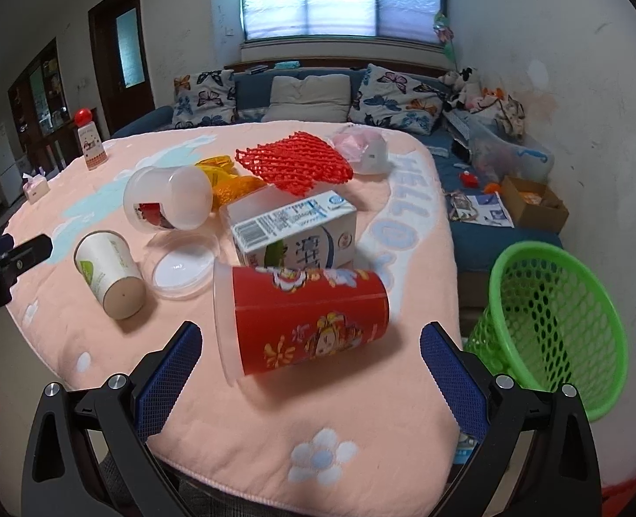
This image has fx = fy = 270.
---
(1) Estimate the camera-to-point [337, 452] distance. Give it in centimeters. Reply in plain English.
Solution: Roughly 14.8 cm.
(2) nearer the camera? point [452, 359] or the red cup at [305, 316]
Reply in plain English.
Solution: Point [452, 359], by the look of it.
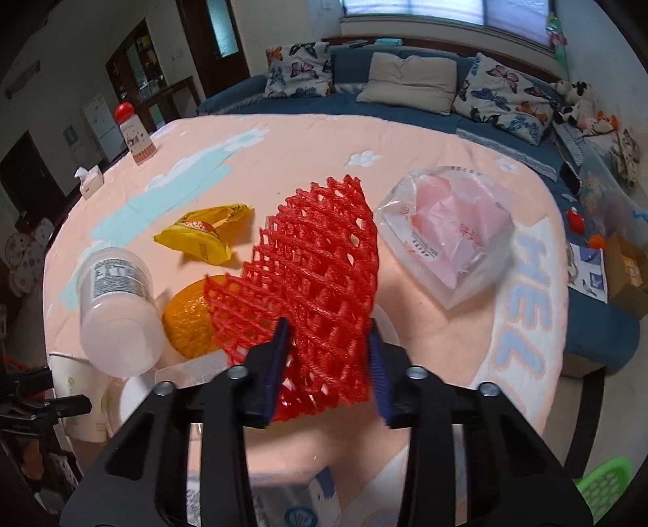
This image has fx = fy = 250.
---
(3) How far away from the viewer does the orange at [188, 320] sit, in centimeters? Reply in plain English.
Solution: 15.7 cm or so.
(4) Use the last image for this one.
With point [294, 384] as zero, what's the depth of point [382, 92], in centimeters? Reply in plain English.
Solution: by 115.5 cm
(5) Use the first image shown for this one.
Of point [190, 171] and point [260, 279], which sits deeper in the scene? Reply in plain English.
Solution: Point [190, 171] sits farther back.
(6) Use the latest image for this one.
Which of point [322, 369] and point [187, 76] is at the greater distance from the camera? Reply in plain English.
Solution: Point [187, 76] lies farther out.
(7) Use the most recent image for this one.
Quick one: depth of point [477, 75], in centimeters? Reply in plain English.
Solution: About 95.1 cm from the camera.
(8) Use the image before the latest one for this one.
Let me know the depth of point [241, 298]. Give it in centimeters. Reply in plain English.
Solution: About 14.7 cm.
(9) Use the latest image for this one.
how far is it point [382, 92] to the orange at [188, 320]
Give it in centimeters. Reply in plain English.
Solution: About 161.8 cm, straight-line.
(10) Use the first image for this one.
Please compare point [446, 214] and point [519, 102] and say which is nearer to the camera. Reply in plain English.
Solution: The nearer one is point [446, 214].
